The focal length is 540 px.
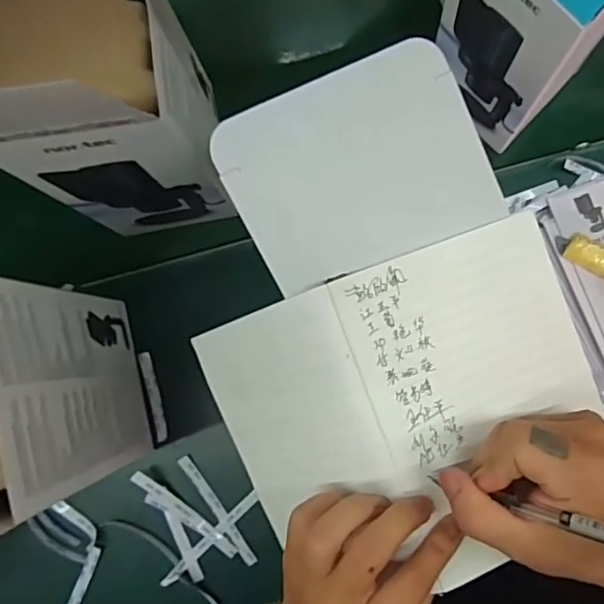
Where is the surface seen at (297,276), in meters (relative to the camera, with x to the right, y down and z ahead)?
(0.002, -0.015, 0.321)

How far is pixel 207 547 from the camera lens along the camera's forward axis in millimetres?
555

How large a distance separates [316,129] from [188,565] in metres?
0.440

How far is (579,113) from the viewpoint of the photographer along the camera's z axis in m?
0.761

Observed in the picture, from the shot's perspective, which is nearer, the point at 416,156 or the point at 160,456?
the point at 416,156

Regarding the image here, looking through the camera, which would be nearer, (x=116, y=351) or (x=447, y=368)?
(x=447, y=368)

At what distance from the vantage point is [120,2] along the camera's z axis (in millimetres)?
386

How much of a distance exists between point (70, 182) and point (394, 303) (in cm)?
27.3

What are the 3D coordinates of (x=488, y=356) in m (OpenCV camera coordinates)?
(0.112, 0.032, 0.298)

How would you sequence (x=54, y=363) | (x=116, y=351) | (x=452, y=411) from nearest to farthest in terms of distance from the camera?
1. (x=452, y=411)
2. (x=54, y=363)
3. (x=116, y=351)

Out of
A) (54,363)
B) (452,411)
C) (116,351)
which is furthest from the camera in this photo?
(116,351)

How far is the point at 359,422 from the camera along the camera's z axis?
0.309m

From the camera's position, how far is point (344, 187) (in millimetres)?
318

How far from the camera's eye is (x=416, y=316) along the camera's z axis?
29.7 centimetres

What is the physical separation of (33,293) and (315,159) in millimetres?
230

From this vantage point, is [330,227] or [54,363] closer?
[330,227]

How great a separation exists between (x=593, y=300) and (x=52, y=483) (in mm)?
491

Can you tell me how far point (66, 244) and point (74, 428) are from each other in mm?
422

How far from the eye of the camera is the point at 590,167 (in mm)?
532

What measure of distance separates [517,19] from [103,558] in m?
0.600

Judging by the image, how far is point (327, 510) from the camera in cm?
29.2

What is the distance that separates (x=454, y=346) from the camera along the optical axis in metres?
0.297

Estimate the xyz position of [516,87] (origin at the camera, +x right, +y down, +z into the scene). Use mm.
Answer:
(194, -192, 449)
